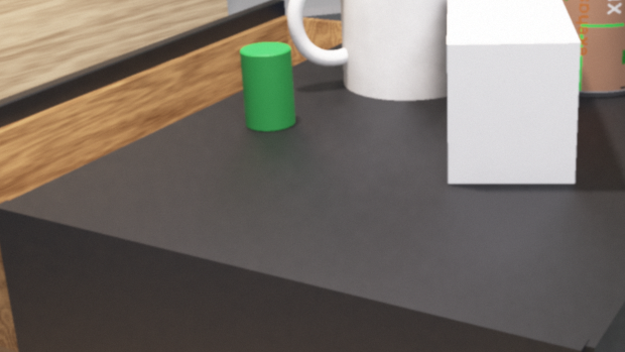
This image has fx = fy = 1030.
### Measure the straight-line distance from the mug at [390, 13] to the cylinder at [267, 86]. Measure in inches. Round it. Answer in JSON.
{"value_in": 4}

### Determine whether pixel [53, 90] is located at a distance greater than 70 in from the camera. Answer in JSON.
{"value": false}

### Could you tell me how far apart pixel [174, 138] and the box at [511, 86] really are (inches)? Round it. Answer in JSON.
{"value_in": 8}

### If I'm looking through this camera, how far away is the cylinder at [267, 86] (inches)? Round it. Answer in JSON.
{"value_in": 23}

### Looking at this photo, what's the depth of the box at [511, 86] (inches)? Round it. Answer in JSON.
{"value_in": 19}

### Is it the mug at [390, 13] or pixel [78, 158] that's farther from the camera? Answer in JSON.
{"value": "pixel [78, 158]"}

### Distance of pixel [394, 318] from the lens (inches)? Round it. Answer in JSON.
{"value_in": 16}

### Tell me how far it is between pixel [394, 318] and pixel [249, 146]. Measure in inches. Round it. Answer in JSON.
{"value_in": 8}

